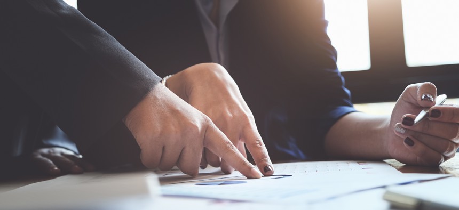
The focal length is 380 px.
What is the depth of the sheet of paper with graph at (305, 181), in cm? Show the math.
Opposite edges: (160, 188), (451, 175)
True span ≈ 33.9 cm
Span in the image = sqrt((451 - 160)^2 + (188 - 175)^2) = 291 px
Distance from the camera = focal length * true span / span in the image = 380 * 33.9 / 291 = 44.3 cm
